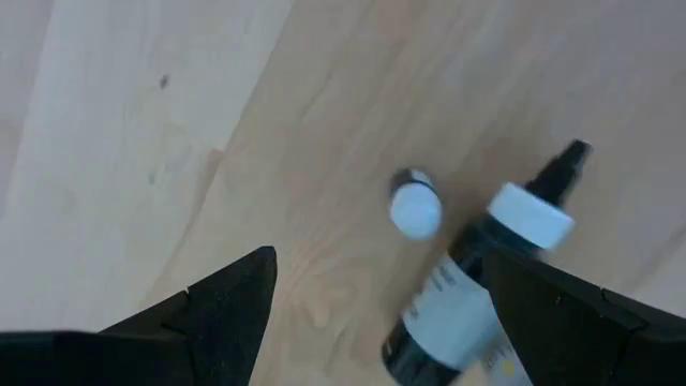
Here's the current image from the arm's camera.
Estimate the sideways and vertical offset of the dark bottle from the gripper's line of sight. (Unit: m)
Right: 0.028 metres, down: 0.041 metres

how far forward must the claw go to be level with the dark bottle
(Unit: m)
0.013 metres

